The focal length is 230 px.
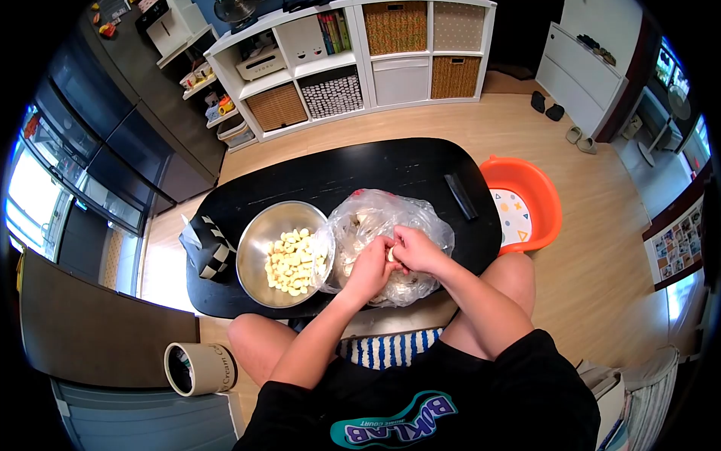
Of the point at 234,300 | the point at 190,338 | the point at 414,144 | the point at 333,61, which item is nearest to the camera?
the point at 234,300

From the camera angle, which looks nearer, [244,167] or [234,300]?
[234,300]

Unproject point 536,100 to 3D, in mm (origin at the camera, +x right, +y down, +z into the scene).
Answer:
(1384, -1011, 1250)

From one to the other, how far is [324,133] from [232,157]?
707 mm

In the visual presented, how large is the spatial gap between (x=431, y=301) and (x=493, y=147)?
92.1cm

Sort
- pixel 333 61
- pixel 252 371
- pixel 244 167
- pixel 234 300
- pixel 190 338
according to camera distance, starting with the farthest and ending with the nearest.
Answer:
pixel 244 167 → pixel 333 61 → pixel 190 338 → pixel 234 300 → pixel 252 371

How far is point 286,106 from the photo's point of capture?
1.24m

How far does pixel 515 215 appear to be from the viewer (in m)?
0.74

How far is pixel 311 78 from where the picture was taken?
1.08 meters

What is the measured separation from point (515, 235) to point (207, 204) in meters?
1.12

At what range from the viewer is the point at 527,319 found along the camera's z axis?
11.43 inches

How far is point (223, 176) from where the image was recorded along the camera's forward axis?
4.392ft

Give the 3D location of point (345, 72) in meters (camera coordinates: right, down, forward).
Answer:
(-0.087, -0.838, 1.071)

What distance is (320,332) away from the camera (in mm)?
369

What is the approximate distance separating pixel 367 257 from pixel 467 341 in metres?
0.27

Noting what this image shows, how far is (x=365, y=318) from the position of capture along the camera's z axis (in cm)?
88.5

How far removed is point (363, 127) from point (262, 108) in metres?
0.65

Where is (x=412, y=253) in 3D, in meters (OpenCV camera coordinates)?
(0.091, 0.049, 0.402)

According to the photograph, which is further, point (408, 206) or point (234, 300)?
point (234, 300)

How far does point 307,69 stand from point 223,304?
4.005 feet

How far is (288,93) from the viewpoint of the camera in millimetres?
1154

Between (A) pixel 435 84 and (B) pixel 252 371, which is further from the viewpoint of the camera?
(A) pixel 435 84

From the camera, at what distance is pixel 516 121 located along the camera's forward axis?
1.20 meters
